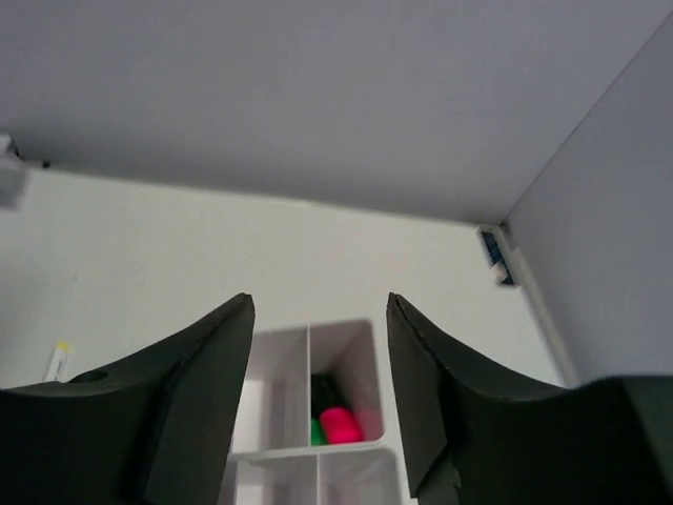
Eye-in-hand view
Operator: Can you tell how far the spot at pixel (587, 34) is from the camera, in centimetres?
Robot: 47.9 cm
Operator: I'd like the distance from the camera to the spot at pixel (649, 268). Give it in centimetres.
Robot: 45.4 cm
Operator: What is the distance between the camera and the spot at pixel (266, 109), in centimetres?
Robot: 52.5 cm
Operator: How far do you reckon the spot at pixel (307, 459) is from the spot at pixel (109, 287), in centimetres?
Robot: 28.5 cm
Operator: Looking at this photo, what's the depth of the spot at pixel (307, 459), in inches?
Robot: 11.0 in
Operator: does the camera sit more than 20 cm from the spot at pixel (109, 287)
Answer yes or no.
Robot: Yes
